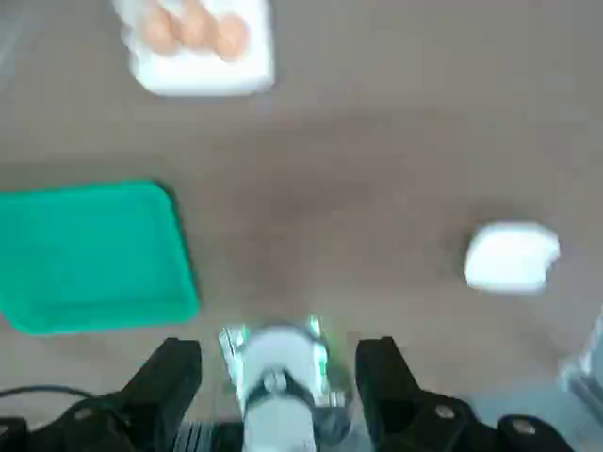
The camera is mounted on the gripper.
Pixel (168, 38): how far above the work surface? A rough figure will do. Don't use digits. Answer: Three centimetres.
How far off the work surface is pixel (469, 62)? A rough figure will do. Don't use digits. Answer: Zero centimetres.
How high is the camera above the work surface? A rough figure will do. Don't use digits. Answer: Fifty-three centimetres.
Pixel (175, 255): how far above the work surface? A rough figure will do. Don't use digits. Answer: Two centimetres.
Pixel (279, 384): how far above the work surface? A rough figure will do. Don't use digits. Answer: Thirteen centimetres.
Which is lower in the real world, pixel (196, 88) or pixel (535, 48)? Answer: Pixel (535, 48).
